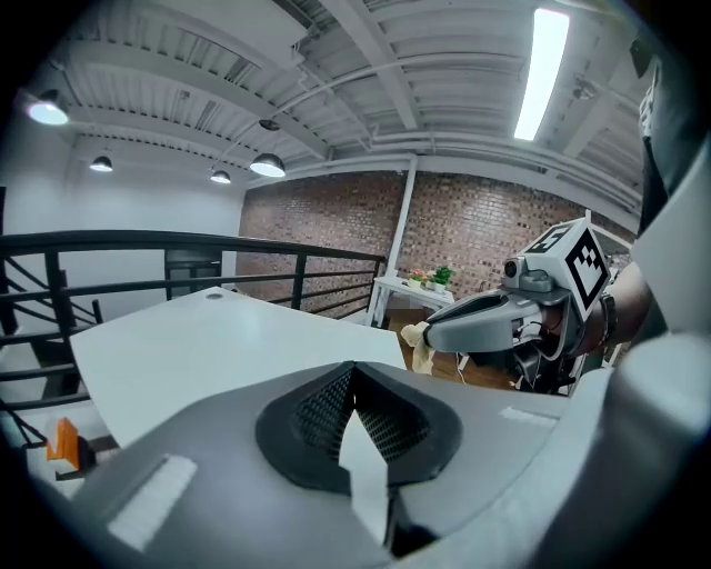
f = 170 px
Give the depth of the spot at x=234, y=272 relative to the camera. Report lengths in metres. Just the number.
4.978
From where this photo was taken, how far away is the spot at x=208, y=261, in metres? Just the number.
4.077
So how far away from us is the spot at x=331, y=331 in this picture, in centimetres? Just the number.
52.8
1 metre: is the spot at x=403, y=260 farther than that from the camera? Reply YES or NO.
YES.
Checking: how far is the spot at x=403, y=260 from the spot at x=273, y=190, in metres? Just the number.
3.847
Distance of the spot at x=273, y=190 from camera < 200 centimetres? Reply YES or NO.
NO.
